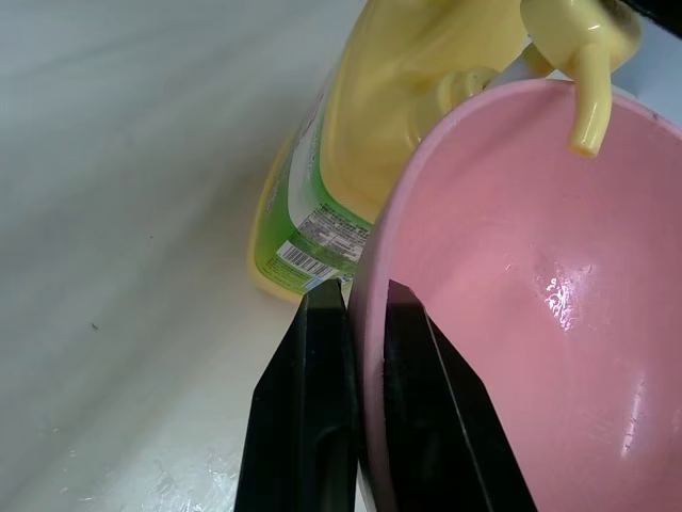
Depth-wise, which is further back, pixel x=176, y=454 or pixel x=388, y=330? -> pixel x=176, y=454
Is pixel x=96, y=344 further back in the scene than pixel x=549, y=245? True or false? -> true
Quick one: depth of pixel x=663, y=447? -> 0.146 meters
